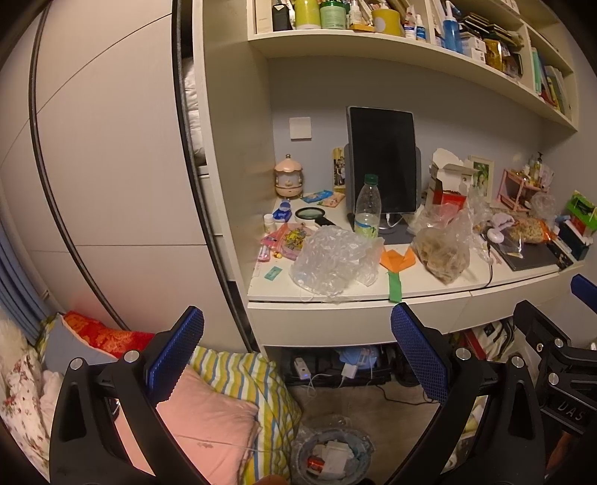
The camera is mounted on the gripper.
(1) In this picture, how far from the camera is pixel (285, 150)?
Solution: It's roughly 89.8 centimetres from the lens.
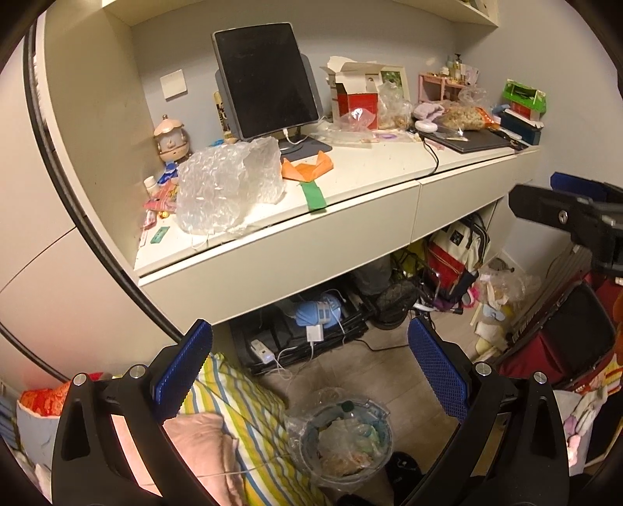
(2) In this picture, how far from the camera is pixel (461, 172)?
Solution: It's roughly 48.6 centimetres from the lens.
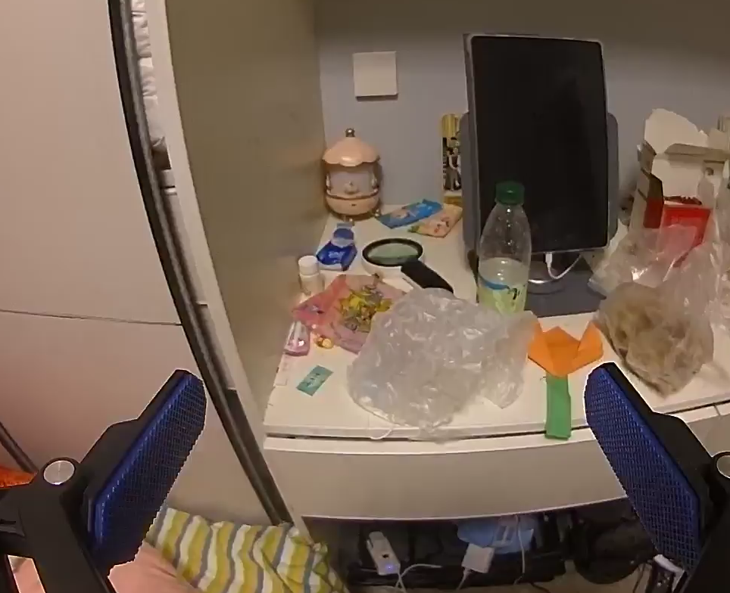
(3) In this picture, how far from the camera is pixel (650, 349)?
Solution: It's roughly 47.6 centimetres from the lens.
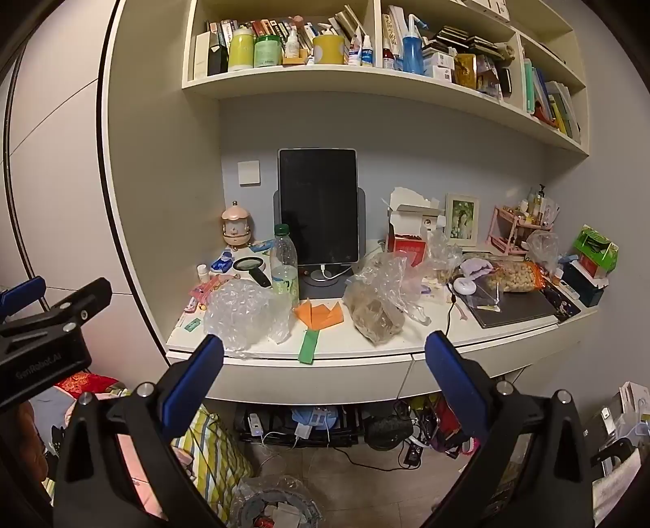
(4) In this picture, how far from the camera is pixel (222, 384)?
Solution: It's roughly 53.3 centimetres from the lens.
